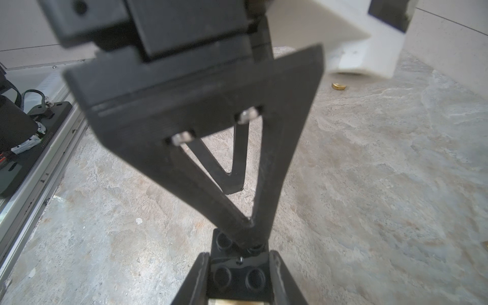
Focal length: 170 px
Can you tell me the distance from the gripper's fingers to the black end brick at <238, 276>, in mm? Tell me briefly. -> 14 mm.
